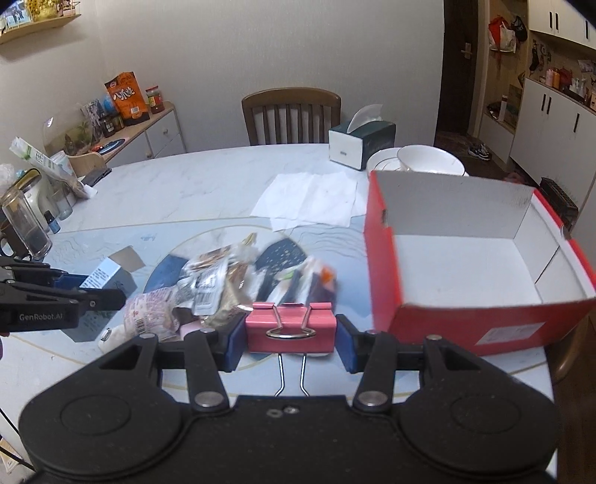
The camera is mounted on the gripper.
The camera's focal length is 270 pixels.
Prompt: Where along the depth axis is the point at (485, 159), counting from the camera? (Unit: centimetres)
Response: 211 centimetres

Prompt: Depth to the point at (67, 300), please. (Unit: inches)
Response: 6 inches

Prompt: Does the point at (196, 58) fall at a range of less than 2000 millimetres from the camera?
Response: yes

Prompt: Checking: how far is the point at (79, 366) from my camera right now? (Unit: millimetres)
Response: 270 millimetres

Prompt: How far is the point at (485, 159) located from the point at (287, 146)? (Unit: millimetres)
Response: 2486 millimetres

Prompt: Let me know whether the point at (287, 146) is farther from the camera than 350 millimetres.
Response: yes

